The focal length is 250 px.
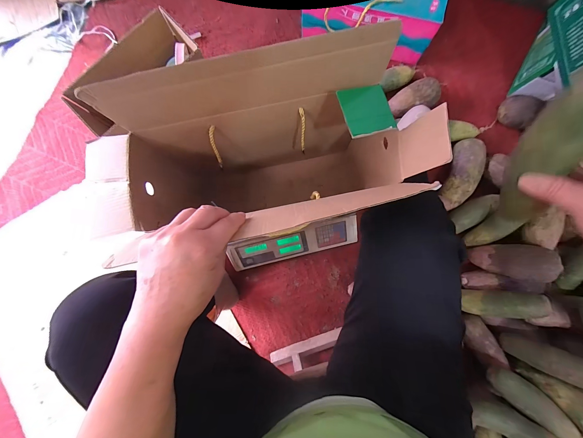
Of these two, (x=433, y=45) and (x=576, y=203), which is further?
(x=433, y=45)

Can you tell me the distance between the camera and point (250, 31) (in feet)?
2.441

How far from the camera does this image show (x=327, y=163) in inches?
22.91

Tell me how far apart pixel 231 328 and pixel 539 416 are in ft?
2.240

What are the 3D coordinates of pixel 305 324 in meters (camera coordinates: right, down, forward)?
(0.037, 0.282, 0.670)

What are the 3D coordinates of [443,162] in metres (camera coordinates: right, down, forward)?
(0.162, -0.060, 0.266)

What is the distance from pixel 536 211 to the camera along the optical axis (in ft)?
0.941

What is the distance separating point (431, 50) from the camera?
71.6cm

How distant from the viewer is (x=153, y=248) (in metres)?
0.212

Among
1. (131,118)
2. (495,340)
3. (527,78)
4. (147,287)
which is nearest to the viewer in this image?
(147,287)

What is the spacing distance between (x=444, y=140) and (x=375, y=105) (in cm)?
10.1

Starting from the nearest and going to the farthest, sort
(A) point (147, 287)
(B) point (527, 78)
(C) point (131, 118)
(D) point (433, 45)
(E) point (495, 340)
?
(A) point (147, 287) → (C) point (131, 118) → (E) point (495, 340) → (B) point (527, 78) → (D) point (433, 45)

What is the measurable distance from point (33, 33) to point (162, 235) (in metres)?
1.101

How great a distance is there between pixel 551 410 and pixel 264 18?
1164mm

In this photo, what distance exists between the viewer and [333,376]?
388mm

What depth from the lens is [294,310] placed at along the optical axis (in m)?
0.670

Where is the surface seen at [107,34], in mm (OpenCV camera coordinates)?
(-563, -563, 764)

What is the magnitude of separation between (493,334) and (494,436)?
8.02 inches

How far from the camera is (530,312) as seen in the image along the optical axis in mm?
521

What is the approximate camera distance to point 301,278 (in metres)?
0.672

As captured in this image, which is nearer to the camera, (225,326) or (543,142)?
(543,142)

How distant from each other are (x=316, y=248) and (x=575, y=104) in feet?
1.704
